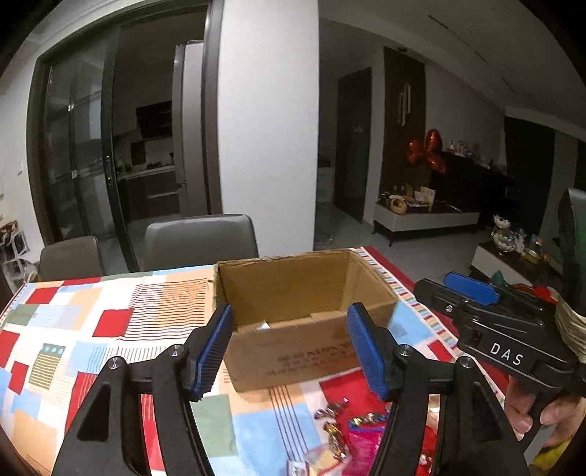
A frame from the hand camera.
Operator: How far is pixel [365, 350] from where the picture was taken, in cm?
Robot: Pixel [365, 350] sits about 8.8 cm away.
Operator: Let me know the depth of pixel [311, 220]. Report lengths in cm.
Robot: 149.9 cm.
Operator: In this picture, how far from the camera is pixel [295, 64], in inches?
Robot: Pixel [295, 64] sits about 39.1 in away.
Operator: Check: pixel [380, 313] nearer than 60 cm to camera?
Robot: Yes
